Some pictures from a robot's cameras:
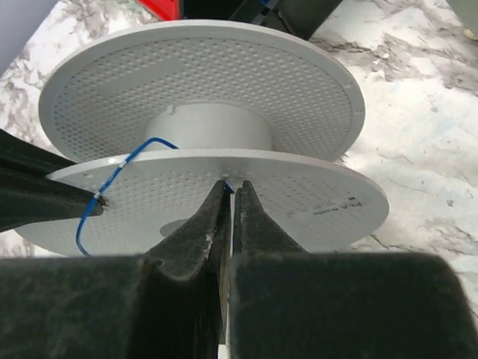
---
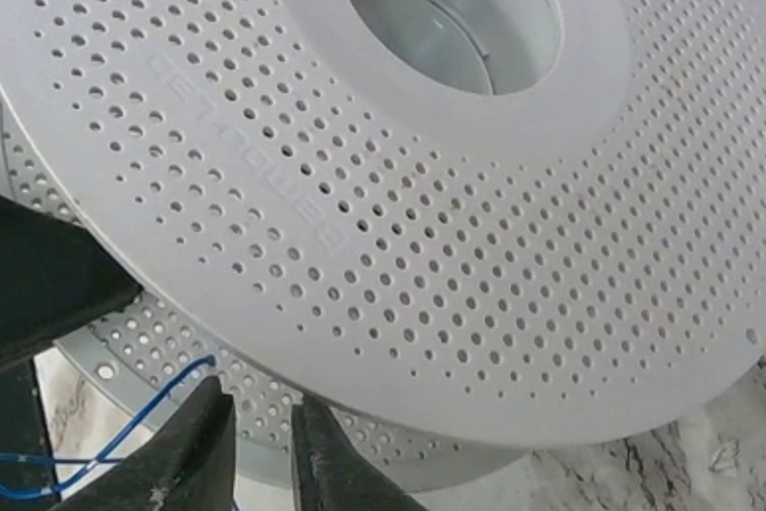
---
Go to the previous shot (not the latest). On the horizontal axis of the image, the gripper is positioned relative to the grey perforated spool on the right.
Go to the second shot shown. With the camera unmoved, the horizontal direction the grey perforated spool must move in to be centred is left.
